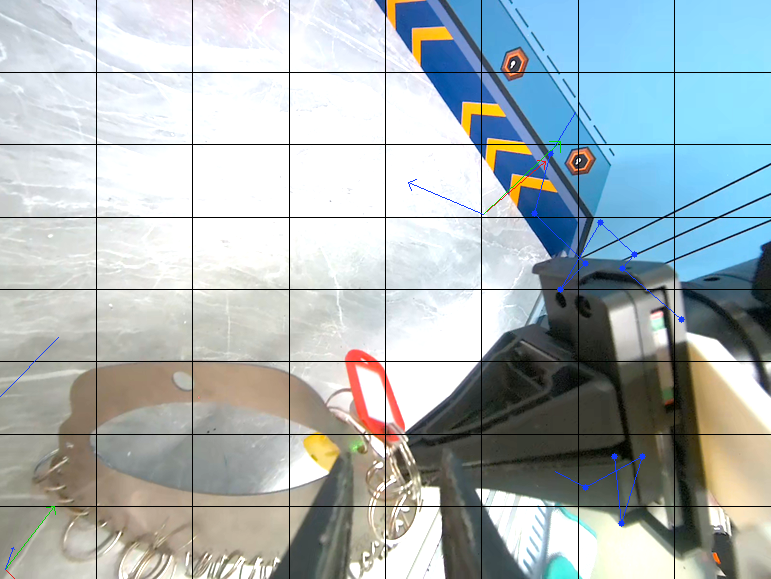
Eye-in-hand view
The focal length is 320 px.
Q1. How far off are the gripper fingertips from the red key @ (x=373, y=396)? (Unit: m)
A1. 0.043

